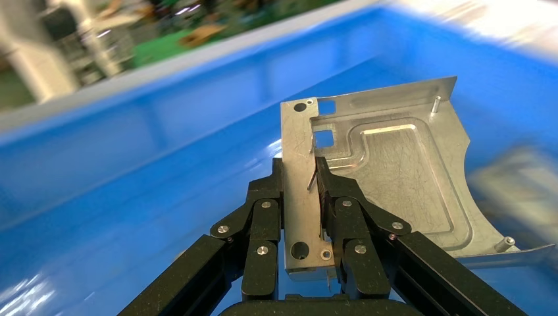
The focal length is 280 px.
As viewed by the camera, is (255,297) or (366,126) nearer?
(255,297)

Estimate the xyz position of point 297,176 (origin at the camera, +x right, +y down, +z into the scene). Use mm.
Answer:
(13, 11, 158)

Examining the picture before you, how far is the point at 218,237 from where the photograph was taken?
0.102m

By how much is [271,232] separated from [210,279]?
25 mm

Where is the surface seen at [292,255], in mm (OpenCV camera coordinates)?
(8, 47, 134)

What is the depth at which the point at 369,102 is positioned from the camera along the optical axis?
19.0cm

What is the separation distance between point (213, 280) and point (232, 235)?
0.016 m

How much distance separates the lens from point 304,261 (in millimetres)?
132

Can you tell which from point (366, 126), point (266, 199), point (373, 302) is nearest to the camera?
point (373, 302)

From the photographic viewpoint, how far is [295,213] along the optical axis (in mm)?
146

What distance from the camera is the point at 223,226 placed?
0.356 feet

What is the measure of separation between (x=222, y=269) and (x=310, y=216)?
0.058 metres

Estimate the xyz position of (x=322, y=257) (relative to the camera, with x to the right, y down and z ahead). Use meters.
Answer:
(0.022, 0.046, 0.132)

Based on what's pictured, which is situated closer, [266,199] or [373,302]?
[373,302]

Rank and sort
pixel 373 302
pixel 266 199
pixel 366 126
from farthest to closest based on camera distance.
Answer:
pixel 366 126 → pixel 266 199 → pixel 373 302

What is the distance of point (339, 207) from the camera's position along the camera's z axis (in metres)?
0.114

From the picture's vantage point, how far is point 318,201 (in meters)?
0.148

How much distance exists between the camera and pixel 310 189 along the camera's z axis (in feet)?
0.499

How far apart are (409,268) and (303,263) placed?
5.0 centimetres

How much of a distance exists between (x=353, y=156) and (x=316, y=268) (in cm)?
8.0

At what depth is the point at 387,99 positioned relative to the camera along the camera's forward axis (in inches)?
7.41

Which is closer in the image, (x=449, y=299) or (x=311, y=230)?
(x=449, y=299)

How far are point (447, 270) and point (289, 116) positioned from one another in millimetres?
125
